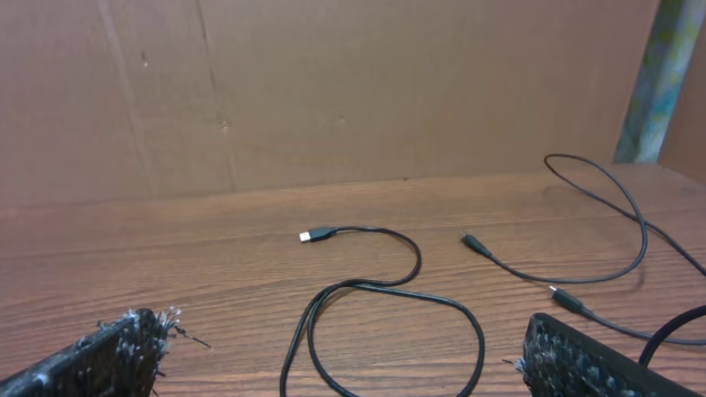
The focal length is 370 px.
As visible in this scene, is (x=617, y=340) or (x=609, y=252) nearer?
(x=617, y=340)

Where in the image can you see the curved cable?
(643,234)

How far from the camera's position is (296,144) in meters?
0.606

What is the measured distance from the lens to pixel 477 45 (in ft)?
1.804

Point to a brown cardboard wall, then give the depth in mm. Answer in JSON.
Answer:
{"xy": [331, 86], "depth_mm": 568}

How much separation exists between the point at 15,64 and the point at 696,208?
0.987 m

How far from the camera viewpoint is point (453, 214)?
51.2cm

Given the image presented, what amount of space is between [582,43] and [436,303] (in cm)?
47.4

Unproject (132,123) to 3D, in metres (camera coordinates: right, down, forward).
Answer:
(-0.357, -0.122, 0.581)

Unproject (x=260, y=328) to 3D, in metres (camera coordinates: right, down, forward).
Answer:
(-0.087, 0.122, 0.341)

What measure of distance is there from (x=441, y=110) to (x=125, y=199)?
56.4 cm

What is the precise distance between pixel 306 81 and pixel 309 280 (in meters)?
0.318

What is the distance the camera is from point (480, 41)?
547 mm

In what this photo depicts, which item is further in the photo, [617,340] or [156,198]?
[156,198]

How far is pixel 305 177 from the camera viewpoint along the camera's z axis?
63.0cm

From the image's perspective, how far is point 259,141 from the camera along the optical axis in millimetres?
601

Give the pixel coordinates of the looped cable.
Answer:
(418, 260)

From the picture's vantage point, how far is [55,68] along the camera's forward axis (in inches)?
21.35

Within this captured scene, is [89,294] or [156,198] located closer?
[89,294]

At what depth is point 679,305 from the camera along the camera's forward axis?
1.096 ft
